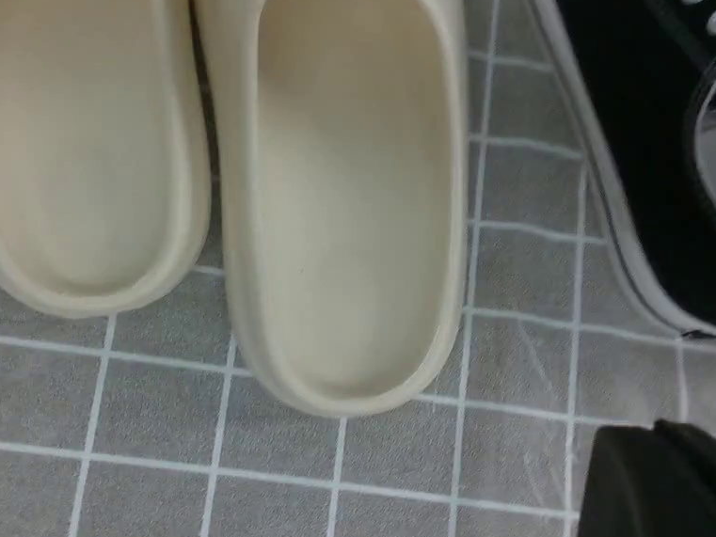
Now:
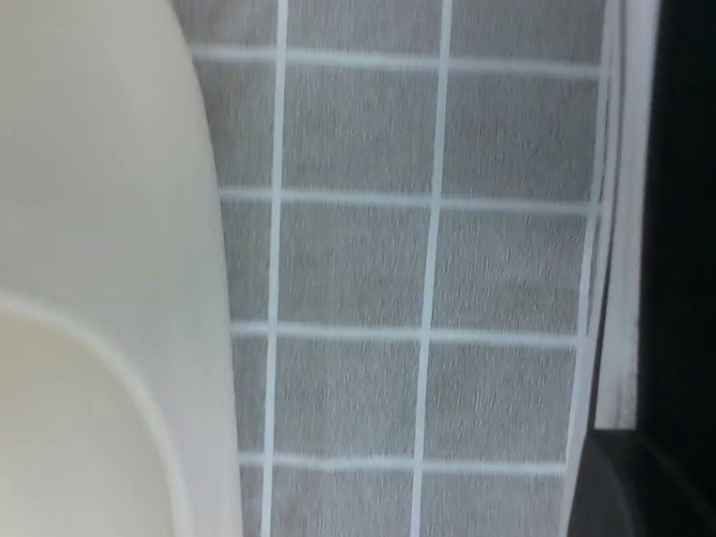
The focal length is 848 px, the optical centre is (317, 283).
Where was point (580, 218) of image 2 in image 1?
hidden
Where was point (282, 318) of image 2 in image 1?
[489, 134]
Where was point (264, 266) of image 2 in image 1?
[481, 94]
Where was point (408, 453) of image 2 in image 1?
[572, 231]
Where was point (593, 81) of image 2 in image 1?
hidden
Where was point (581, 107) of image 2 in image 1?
hidden
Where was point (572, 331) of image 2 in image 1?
hidden
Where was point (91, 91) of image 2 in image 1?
out of view
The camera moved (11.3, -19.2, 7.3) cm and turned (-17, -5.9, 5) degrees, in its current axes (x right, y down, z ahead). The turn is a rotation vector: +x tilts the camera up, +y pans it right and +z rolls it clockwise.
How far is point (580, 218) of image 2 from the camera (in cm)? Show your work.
In image 1: hidden, so can't triangulate
Depth ≈ 25.6 cm
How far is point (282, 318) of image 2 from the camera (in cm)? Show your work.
In image 1: (489, 134)
Lens distortion: small
Without the rotation = (489, 134) rotated by (17, 5.9, -5) degrees = (579, -179)
Shift in y = -179 - 318 = -497 px
Pixels from centre = -179 - 283 = -462 px
Depth = (focal length × move down - pixels from centre × move ahead) / shift = (848 × (-19.2) - (-462) × 7.3) / (-497) = (-16281.6 - (-3372.6)) / (-497) = -12909 / (-497) = 26.0 cm
